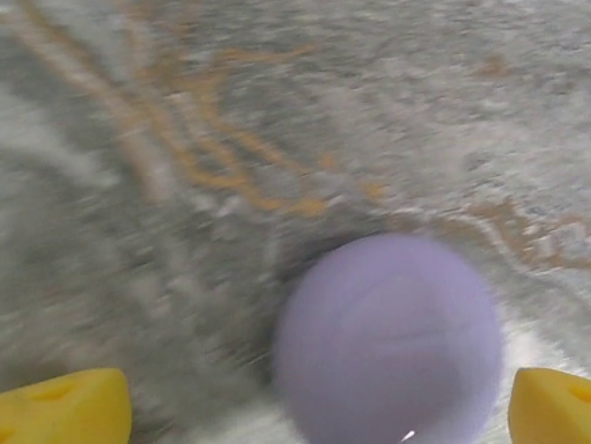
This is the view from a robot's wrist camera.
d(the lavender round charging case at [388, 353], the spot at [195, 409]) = 40 mm
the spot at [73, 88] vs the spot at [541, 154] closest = The spot at [73, 88]
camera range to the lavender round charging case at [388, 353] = 101 mm
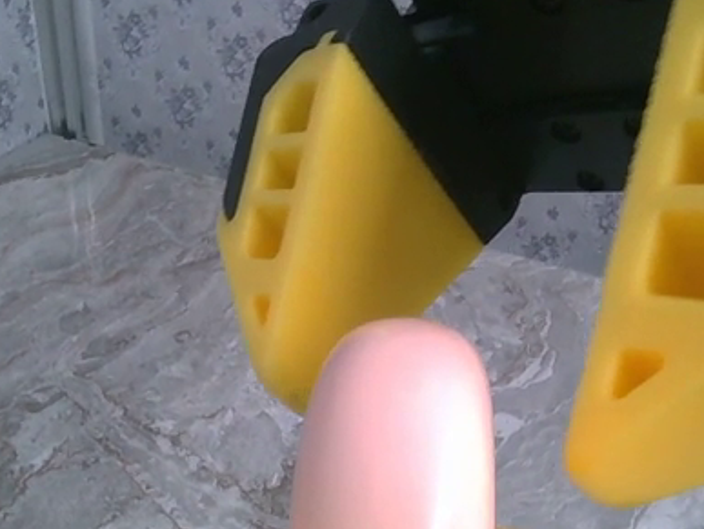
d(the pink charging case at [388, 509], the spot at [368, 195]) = 74 mm
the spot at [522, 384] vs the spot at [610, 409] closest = The spot at [610, 409]
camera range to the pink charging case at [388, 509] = 62 mm
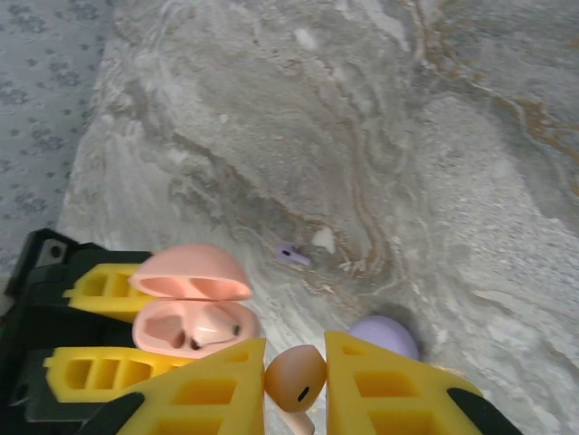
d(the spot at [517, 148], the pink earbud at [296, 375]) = 190 mm
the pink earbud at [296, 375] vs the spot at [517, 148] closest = The pink earbud at [296, 375]
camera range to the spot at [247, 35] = 359 mm
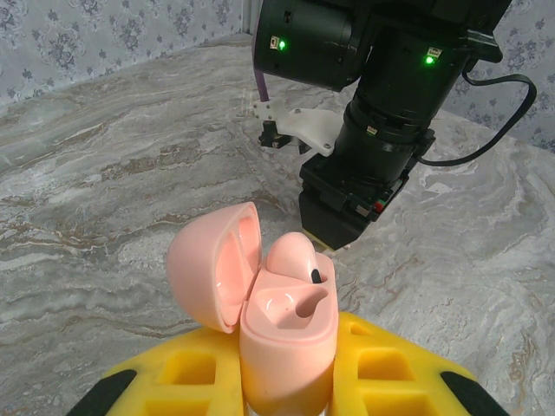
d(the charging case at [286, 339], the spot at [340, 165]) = 201 mm
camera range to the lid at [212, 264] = 61 mm
